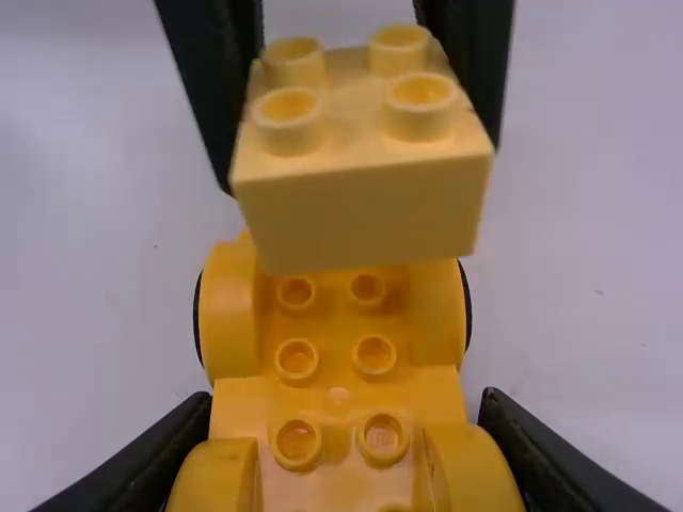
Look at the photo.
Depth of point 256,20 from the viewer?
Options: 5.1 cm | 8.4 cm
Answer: 8.4 cm
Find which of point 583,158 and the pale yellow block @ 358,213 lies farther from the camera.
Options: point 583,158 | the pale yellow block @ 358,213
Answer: point 583,158
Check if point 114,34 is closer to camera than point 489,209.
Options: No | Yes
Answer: No
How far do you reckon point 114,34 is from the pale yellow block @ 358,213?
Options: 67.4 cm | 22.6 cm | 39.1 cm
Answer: 22.6 cm
